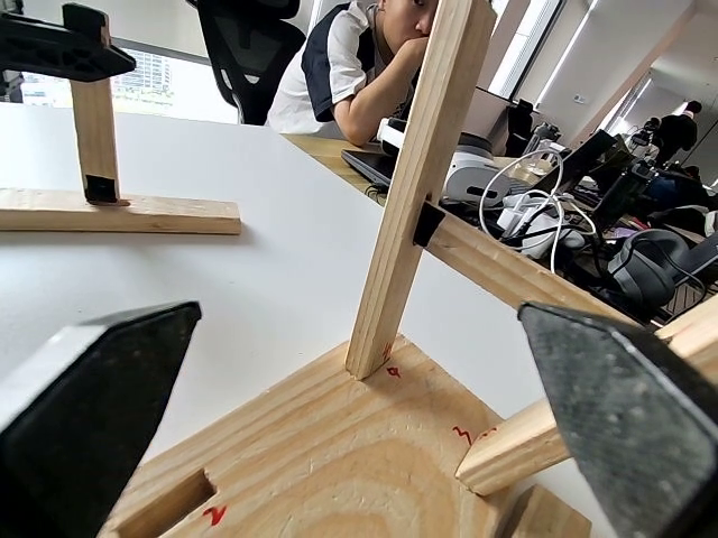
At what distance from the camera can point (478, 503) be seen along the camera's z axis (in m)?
0.182

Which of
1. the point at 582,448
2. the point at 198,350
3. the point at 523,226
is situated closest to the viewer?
the point at 582,448

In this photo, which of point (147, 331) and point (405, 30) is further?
point (405, 30)

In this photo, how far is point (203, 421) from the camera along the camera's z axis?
0.649 ft

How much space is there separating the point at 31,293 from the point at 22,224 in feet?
0.239

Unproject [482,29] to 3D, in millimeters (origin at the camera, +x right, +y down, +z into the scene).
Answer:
(59, -124, 162)

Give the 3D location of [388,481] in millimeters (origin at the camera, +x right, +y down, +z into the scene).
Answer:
(15, 99, 176)

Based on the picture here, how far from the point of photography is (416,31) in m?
0.849

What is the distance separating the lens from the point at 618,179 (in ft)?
3.253

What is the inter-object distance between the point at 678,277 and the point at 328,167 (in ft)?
2.152

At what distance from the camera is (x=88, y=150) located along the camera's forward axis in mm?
271

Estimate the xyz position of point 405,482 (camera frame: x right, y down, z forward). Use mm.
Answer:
(24, 101, 178)

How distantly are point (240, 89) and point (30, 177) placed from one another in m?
1.030

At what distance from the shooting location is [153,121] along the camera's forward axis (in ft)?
1.684

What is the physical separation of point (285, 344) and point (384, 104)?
73.1 centimetres

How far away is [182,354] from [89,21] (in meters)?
0.258

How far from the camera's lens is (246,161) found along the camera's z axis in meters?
0.510

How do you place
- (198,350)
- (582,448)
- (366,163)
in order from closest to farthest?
(582,448)
(198,350)
(366,163)

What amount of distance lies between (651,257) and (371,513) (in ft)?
2.393

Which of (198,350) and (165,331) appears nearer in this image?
(165,331)

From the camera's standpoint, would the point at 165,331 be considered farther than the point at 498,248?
No

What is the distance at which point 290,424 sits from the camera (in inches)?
7.25

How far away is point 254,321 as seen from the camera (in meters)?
0.270
